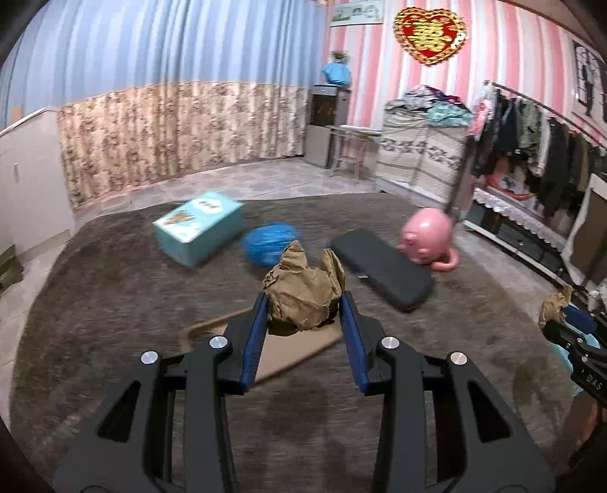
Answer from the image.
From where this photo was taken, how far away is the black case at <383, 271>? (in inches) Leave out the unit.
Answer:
11.4
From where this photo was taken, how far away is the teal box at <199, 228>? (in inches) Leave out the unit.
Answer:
10.5
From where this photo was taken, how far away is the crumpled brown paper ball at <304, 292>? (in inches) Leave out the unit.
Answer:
4.4
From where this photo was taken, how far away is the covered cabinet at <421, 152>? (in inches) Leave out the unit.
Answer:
67.7
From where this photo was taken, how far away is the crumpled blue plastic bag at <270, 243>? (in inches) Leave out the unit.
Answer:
10.7
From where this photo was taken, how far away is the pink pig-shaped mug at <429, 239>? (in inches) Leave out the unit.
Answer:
12.1
